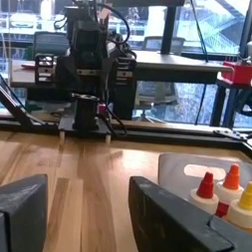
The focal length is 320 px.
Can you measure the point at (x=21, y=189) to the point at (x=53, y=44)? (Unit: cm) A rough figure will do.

Somewhere around 305 centimeters.

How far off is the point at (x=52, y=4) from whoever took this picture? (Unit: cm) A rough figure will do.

Around 324 centimeters.

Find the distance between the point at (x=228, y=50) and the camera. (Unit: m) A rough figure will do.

3.55 meters, roughly.

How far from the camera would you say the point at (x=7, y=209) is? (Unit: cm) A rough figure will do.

Its depth is about 7 centimeters.

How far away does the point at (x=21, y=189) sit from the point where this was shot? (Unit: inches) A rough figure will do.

About 3 inches.

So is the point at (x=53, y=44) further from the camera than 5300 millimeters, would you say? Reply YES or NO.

NO

